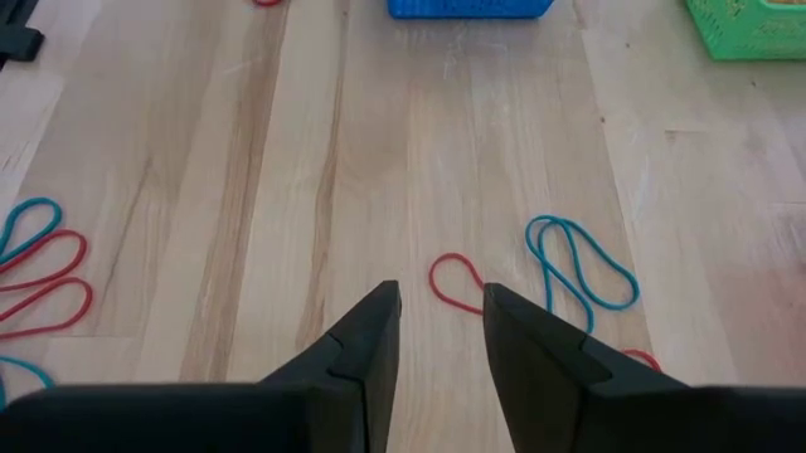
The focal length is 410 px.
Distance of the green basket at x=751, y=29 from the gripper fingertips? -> That's about 342mm.
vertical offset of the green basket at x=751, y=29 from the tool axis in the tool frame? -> You'd move 87mm up.
